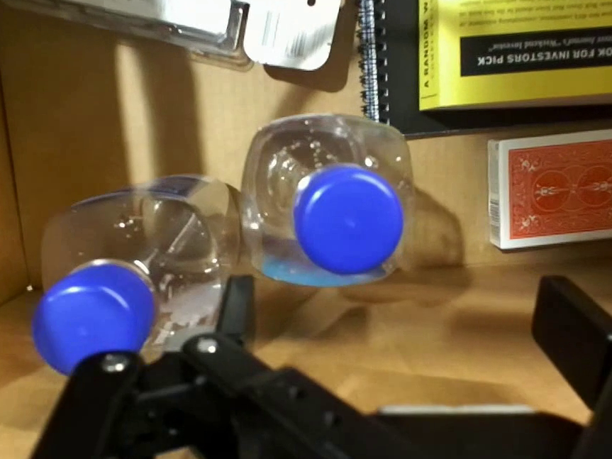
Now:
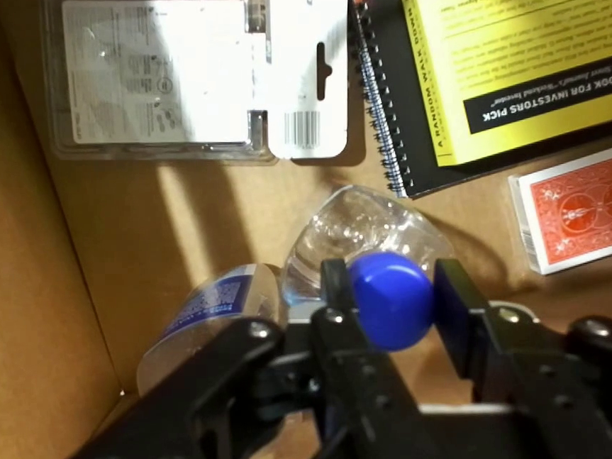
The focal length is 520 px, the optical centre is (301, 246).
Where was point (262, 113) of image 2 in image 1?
[244, 7]
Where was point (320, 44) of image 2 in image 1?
out of view
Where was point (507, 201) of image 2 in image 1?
[481, 165]
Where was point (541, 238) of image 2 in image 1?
[508, 210]
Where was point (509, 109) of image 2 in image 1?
[506, 58]
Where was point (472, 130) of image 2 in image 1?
[463, 73]
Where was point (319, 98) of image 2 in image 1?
[309, 3]
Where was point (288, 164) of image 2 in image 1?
[261, 75]
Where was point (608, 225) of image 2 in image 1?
[577, 211]
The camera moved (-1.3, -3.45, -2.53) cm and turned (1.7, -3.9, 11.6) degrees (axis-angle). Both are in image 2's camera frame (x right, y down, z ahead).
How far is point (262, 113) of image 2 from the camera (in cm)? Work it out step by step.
Match in image 1: (244, 7)
Lens distortion: small
Without the rotation = (244, 7) rotated by (-1.7, 3.9, -11.6) degrees = (236, 40)
Parallax in y = 40 − 113 = -73 px
Pixels from centre = 40 − 246 = -206 px
Depth = (focal length × move down − pixels from centre × move ahead) ÷ parallax = (520 × (-3.45) − (-206) × (-2.53)) ÷ (-73) = (-1794 − 521.18) ÷ (-73) = -2315.18 ÷ (-73) = 31.7 cm
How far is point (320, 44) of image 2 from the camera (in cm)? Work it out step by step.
Match in image 1: out of view, so can't triangulate
Depth by eye ≈ 30.2 cm
